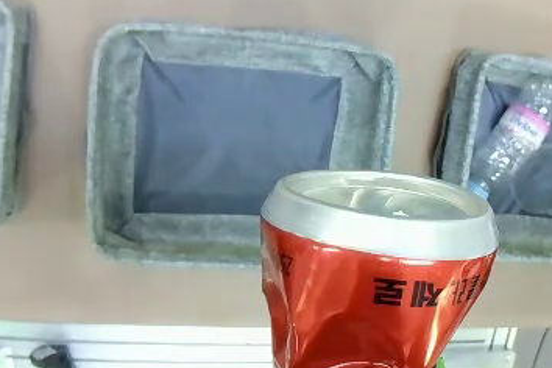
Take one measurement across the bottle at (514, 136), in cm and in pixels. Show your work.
True size ~ 5.1 cm
Edge pixels: (498, 125), (536, 150)
Size in pixels = sqrt((536 - 498)**2 + (150 - 125)**2) = 45 px
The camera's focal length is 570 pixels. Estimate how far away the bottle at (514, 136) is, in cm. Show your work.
Distance = focal length * true size / size in pixels = 570 * 5.1 / 45 = 64.6 cm
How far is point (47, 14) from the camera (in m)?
0.487
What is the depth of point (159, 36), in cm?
51.1
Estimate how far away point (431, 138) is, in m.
0.632
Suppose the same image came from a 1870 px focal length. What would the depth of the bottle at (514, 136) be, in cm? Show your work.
Distance = focal length * true size / size in pixels = 1870 * 5.1 / 45 = 211.9 cm
